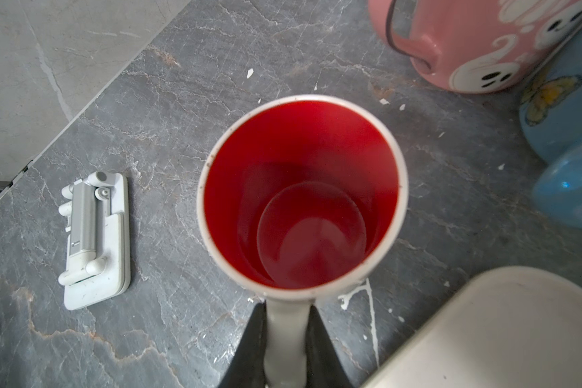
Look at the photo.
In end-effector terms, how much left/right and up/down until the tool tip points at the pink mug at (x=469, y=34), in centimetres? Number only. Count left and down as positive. [-9.9, -10.0]
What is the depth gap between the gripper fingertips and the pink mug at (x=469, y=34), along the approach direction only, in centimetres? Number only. 8.0
